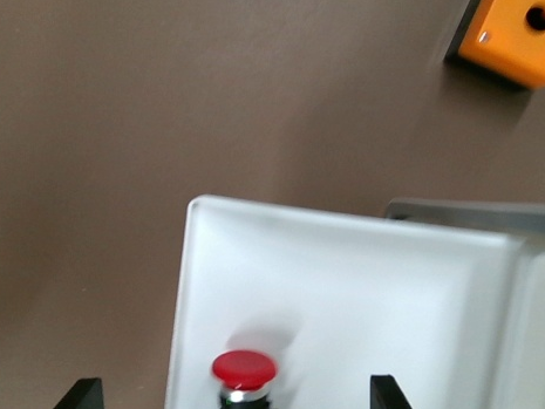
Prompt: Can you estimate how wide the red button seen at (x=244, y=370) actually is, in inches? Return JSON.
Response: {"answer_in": 1.4}

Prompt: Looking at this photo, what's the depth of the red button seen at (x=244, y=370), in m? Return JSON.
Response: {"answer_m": 0.252}

